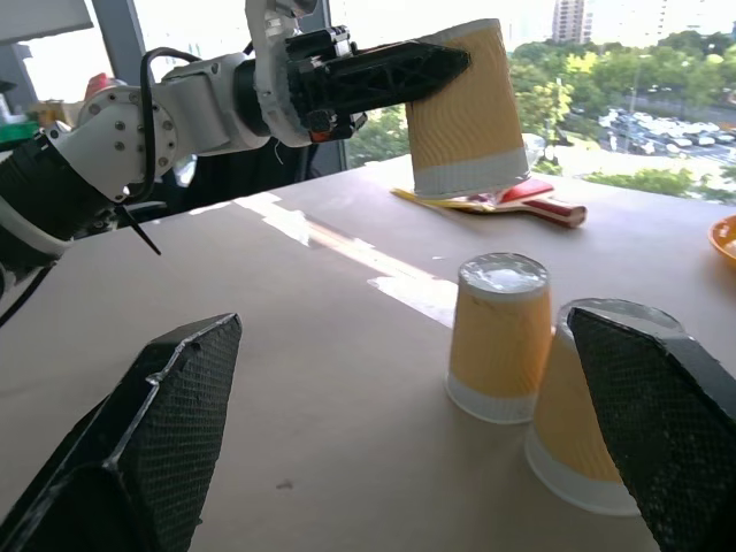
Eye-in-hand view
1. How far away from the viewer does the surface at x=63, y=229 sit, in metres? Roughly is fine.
0.27 metres
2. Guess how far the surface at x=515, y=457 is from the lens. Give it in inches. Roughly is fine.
10 inches
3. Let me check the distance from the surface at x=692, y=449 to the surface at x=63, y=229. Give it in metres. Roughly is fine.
0.31 metres
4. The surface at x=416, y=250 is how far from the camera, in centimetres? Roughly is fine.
51 centimetres
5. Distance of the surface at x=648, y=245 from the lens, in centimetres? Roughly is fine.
48 centimetres
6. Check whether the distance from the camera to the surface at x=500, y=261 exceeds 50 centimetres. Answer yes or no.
no
